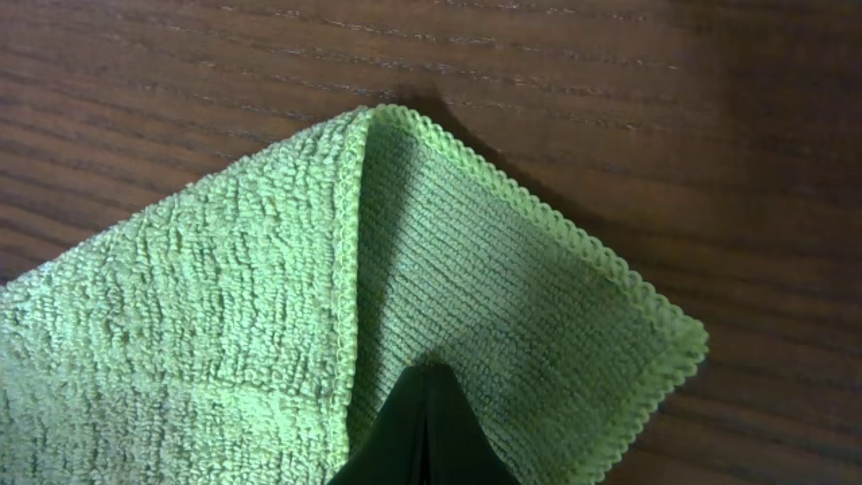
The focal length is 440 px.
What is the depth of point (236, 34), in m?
0.11
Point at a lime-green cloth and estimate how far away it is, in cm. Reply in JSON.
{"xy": [213, 336], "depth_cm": 10.6}
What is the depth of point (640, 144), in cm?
9.3
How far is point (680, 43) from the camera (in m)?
0.09
